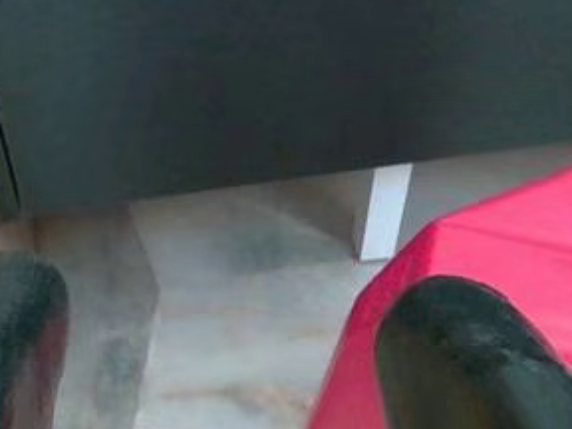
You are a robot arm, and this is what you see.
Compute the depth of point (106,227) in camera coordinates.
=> ~96.0 cm.
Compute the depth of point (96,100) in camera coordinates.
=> ~57.1 cm.
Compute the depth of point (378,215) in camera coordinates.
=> ~87.8 cm.
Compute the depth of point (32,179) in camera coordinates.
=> ~60.2 cm.
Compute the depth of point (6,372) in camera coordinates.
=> ~7.1 cm.
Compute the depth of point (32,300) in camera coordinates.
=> ~8.9 cm.
